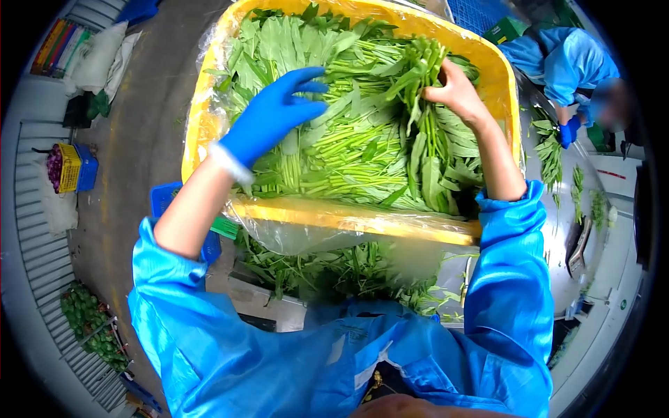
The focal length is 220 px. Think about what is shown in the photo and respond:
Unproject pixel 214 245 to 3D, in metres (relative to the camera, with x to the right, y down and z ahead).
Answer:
(-0.770, 0.218, 1.390)

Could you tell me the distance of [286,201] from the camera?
1.075 ft

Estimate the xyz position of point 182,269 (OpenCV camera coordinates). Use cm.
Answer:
(-17.1, 6.6, 21.5)

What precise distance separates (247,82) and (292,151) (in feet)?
0.522

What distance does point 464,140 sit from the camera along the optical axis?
35.6 cm

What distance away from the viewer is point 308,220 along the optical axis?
0.986 feet

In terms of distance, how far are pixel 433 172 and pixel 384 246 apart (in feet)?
0.709

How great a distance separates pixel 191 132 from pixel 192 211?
16.1 centimetres

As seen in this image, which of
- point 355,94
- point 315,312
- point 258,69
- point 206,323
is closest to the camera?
point 206,323

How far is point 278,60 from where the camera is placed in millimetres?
320

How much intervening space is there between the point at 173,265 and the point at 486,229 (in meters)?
0.426

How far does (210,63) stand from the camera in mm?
262

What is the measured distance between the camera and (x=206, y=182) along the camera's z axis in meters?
0.201

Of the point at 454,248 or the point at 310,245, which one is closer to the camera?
the point at 310,245

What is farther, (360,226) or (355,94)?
(355,94)

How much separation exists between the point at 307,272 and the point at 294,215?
306 millimetres

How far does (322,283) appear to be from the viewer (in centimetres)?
56.1

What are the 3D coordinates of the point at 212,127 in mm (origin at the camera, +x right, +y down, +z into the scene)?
(-170, -135, 281)

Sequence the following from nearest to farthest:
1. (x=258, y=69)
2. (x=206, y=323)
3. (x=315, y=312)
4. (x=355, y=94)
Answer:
(x=206, y=323) < (x=258, y=69) < (x=355, y=94) < (x=315, y=312)

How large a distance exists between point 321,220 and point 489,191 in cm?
27.0

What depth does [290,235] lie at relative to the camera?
0.291m

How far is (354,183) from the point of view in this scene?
40.6 cm
